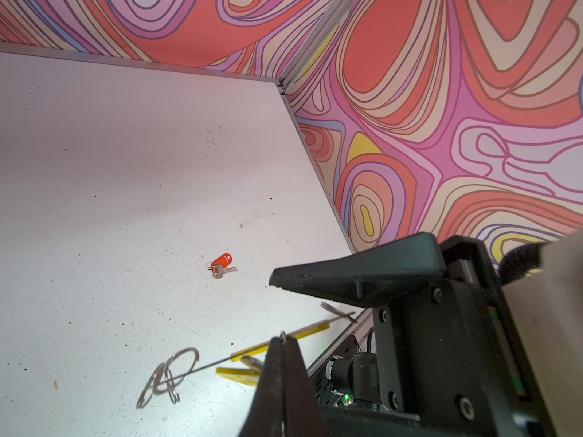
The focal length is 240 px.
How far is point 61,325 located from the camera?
32.8 cm

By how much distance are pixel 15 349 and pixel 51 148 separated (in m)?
0.278

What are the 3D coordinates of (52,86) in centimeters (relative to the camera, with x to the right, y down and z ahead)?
(-42.1, -21.7, 41.0)

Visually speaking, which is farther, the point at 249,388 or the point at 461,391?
the point at 249,388

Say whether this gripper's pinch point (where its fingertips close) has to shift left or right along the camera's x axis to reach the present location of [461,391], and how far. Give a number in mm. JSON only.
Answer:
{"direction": "right", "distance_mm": 70}

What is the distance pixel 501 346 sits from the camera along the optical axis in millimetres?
98

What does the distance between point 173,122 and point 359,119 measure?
1.621 ft

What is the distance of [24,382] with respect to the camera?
29.4 centimetres

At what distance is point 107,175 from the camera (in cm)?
41.8

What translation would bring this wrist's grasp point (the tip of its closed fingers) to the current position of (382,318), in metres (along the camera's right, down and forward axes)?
(0.060, 0.007, 0.058)

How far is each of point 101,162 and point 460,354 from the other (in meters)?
0.533

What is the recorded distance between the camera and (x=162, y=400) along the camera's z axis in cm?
36.9

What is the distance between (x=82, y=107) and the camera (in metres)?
0.427

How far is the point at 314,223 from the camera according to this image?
692mm

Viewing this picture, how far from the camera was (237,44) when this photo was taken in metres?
0.639

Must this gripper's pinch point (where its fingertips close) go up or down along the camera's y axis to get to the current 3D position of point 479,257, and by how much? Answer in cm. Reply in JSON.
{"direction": "up", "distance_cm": 3.2}

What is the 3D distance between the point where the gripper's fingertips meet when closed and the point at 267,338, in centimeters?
44.6

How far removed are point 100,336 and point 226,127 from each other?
1.561ft

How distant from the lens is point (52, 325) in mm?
322

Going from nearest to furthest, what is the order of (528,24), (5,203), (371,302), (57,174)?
(371,302)
(5,203)
(57,174)
(528,24)

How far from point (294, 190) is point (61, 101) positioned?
51.1 centimetres

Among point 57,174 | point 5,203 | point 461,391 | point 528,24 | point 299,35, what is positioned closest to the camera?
point 461,391

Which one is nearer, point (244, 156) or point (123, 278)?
point (123, 278)

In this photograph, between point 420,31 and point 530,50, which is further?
point 420,31

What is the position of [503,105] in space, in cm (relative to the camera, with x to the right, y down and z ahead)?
(41.4, -20.8, 49.2)

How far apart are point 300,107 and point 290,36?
0.647 ft

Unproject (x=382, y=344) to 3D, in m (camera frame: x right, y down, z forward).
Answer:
(0.053, 0.070, 0.149)
